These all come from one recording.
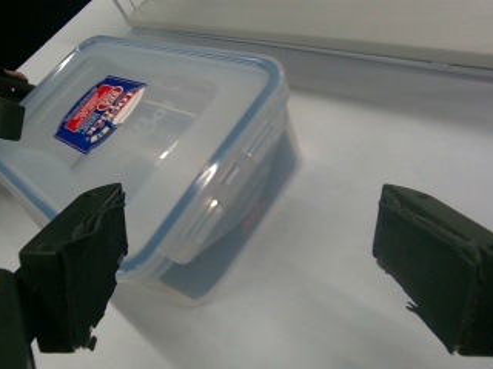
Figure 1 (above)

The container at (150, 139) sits 0.16 metres from the camera.
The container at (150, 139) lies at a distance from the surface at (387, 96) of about 0.15 metres.
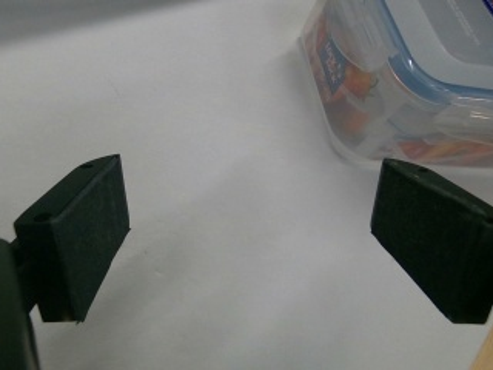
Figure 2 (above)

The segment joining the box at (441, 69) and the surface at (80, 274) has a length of 0.15 metres.
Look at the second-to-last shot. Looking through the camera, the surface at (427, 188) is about 0.17 metres away.
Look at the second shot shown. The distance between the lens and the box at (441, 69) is 0.14 metres.
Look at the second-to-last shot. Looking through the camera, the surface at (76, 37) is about 0.44 metres away.
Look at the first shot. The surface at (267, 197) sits 0.20 metres from the camera.
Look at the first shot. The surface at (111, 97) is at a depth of 0.18 metres.
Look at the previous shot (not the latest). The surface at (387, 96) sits 0.21 metres from the camera.
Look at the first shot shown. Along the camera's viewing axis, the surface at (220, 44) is 0.31 metres out.
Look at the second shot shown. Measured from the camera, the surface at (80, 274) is 0.07 metres away.
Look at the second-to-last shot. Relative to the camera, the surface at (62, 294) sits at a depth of 0.06 metres.
